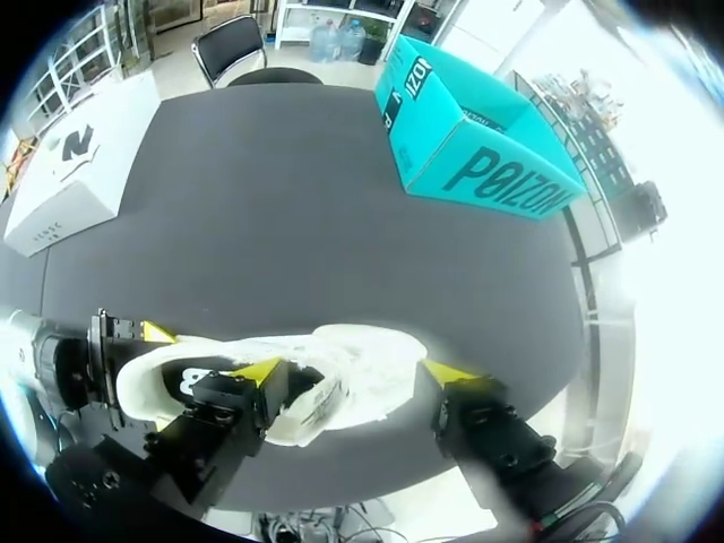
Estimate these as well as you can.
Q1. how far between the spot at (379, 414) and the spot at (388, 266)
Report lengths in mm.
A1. 175mm

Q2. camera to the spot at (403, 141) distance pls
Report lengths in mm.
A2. 314mm

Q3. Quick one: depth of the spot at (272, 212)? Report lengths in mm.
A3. 277mm

